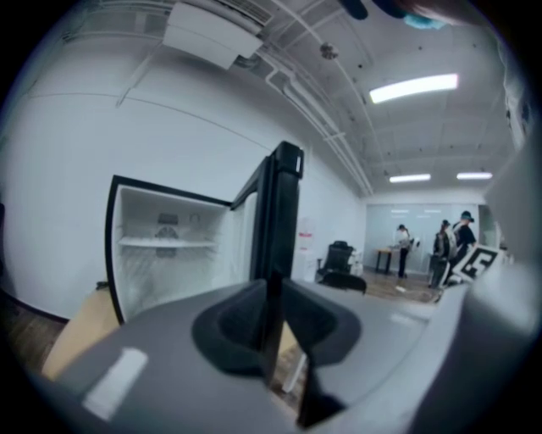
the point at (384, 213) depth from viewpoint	3.86 meters.
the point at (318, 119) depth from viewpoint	1.60 meters.
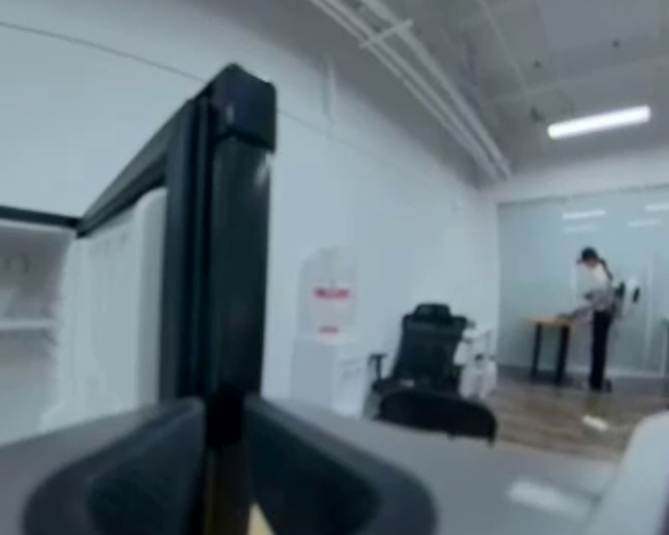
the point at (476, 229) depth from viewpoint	5.04 meters.
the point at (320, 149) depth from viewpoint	2.04 meters.
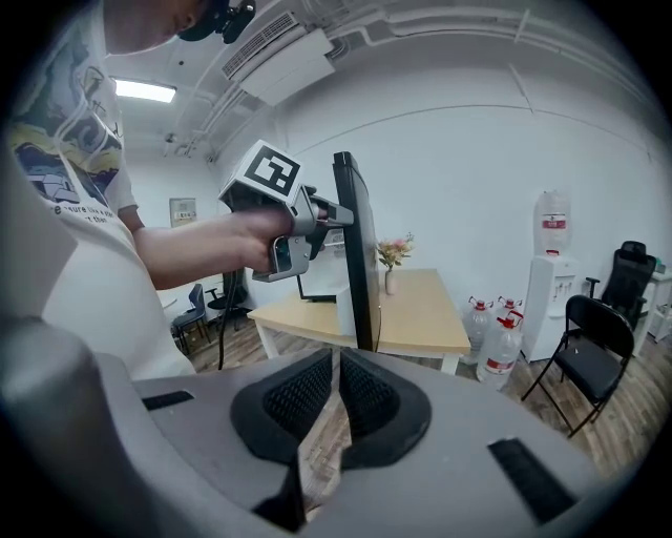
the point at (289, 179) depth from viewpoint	0.16 meters.
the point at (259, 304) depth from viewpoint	2.40 meters.
